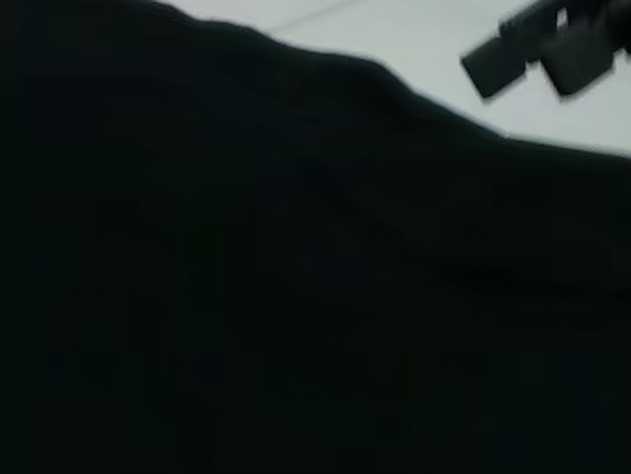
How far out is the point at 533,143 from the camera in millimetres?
536

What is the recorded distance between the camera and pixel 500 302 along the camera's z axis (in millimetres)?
425

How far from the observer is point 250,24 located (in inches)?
26.51

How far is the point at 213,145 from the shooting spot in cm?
52.2

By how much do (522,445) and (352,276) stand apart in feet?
0.347

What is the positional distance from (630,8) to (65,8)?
33.9 centimetres

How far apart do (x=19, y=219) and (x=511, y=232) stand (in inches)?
7.86

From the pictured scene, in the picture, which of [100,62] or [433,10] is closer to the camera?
[100,62]

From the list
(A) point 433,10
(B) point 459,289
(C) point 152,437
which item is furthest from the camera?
(A) point 433,10

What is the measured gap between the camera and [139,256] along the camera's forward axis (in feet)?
1.430

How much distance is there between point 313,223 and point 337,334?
0.078m

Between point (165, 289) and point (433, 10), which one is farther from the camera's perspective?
point (433, 10)

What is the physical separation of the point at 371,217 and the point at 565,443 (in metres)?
0.148

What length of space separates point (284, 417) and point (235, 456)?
0.024 meters

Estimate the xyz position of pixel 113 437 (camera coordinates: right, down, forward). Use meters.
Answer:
(-0.061, 0.061, 0.346)

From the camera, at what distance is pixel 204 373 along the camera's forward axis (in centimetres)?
37.6

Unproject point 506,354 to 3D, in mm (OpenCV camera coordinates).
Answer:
(67, 42, 396)

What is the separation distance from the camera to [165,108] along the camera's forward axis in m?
0.551

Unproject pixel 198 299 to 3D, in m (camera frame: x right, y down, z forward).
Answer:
(-0.042, 0.023, 0.413)

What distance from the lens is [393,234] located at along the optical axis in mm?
463

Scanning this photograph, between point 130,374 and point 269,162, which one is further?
point 269,162

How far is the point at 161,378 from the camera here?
0.372 m

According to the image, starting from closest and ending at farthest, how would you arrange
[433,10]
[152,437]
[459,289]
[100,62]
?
1. [152,437]
2. [459,289]
3. [100,62]
4. [433,10]
